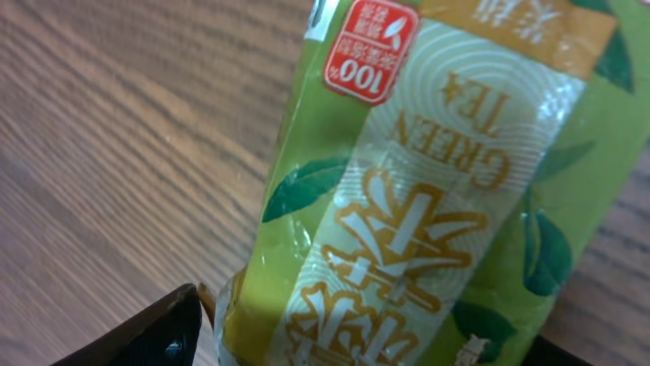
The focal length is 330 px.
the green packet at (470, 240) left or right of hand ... right
